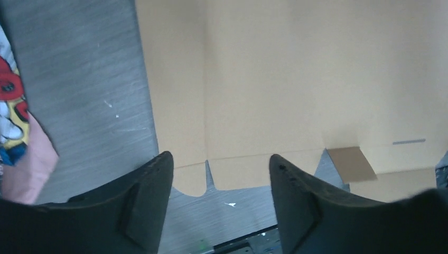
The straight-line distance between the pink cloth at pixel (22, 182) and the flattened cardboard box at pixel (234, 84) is 267 millimetres.
